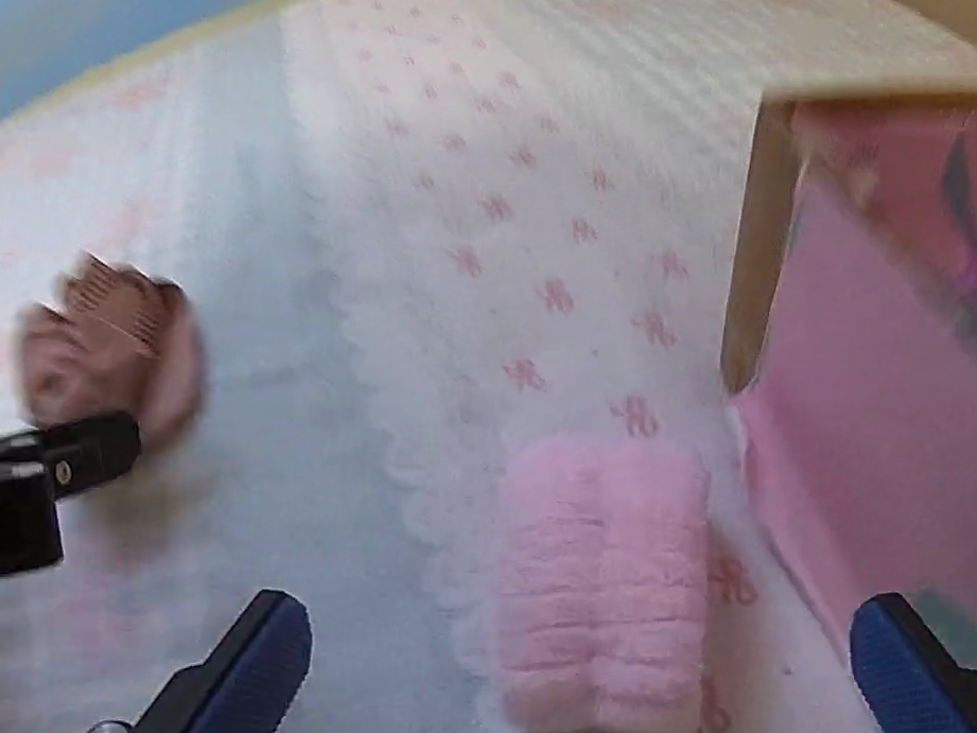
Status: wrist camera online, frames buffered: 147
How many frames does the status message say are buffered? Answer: 147 frames
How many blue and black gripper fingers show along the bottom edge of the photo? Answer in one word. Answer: Two
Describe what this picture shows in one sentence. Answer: A gripper's fingers reach toward a fluffy pink folded cloth, with a box with pink on it to the right and a blurry brownish object by a black mechanical part on the left.
With the gripper opened to 90 millimeters, will the folded pink towel at (600, 582) fit between the fingers? Answer: yes
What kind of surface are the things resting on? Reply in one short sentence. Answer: They are on a pale fabric cover with patchwork-style patterns.
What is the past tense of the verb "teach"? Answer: Taught
Any idea how far the cardboard box at (770, 243) is from the folded pink towel at (600, 582)? Answer: 91 millimeters
